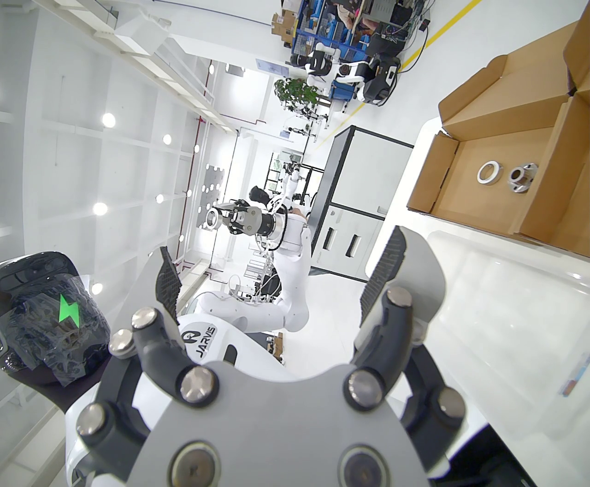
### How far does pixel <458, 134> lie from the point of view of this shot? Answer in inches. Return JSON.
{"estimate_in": 20.8}

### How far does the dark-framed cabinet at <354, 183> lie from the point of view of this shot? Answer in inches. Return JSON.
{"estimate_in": 42.4}

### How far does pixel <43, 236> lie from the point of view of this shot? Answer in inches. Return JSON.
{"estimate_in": 106.8}

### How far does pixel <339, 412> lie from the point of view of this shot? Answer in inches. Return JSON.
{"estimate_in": 2.0}

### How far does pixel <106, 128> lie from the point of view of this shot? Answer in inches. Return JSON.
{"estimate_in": 128.9}

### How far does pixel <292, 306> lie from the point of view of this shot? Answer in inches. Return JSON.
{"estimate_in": 26.1}

